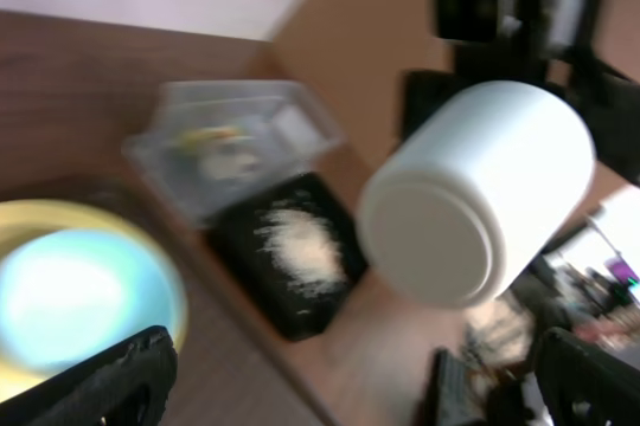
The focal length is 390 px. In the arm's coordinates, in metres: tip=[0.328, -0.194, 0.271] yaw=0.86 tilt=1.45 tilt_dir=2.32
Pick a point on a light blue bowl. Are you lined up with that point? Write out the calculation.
Light blue bowl: pixel (83, 288)
Where the gripper would land, going straight down: below the picture
Gap right in the picture ≈ -0.057 m
Gap up in the picture ≈ 0.165 m
Picture right, in the arm's axes = (cos(yaw), sin(yaw)) = (cos(0.86), sin(0.86)) = (0.652, 0.758)
Picture up, in the arm's axes = (-sin(yaw), cos(yaw)) = (-0.758, 0.652)
Move = gap right * picture right + gap up * picture up = -0.057 * (0.652, 0.758) + 0.165 * (-0.758, 0.652) = (-0.162, 0.064) m
New position = tip + move = (0.328, -0.194) + (-0.162, 0.064) = (0.166, -0.130) m
Length of the move = sqrt((-0.162)^2 + 0.064^2) = 0.174 m
Lined up (within 0.02 m)? 0.174 >= 0.02, so no
